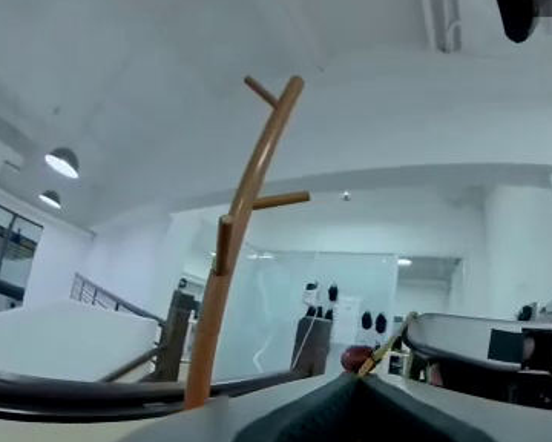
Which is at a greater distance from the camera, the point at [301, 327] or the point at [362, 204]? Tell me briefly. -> The point at [362, 204], it's more distant.
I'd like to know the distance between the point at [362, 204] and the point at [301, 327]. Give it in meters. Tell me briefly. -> About 2.76 m.
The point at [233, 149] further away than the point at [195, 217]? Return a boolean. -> false
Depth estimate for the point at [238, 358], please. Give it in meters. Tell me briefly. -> Approximately 3.69 m.
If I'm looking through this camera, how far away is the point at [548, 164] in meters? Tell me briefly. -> 0.65 m.
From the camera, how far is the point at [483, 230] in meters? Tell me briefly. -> It's roughly 2.21 m from the lens.
